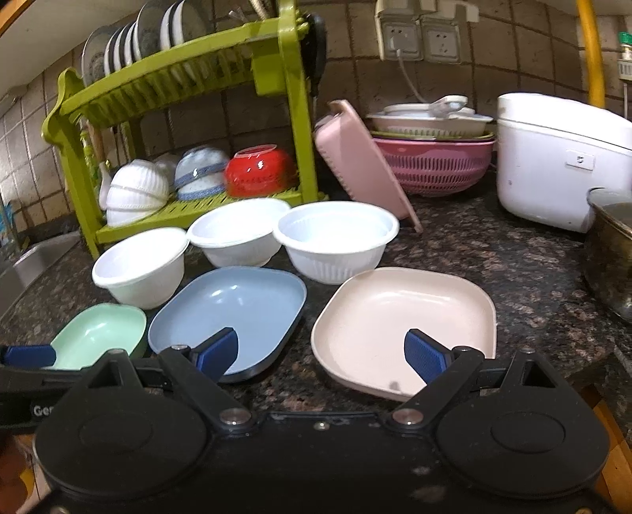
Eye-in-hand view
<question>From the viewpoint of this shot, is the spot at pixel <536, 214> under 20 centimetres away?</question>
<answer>no</answer>
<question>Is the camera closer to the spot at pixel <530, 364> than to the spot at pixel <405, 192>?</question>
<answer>yes</answer>
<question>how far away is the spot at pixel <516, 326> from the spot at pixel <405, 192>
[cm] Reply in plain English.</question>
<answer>The direct distance between the spot at pixel <405, 192> and the spot at pixel <516, 326> works out to 36.1 centimetres.</answer>
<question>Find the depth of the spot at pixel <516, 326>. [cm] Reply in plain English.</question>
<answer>From where the picture was taken, the spot at pixel <516, 326> is about 21.6 centimetres away.</answer>
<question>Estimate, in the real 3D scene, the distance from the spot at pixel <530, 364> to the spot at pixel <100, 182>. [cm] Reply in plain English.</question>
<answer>As the crow flies, the spot at pixel <530, 364> to the spot at pixel <100, 182> is 71.3 centimetres.</answer>
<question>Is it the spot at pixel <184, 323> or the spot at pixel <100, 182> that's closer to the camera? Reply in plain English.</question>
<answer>Of the spot at pixel <100, 182> and the spot at pixel <184, 323>, the one nearer the lens is the spot at pixel <184, 323>.</answer>
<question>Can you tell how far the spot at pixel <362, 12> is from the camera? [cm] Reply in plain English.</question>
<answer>From the lens, the spot at pixel <362, 12> is about 48.1 centimetres away.</answer>
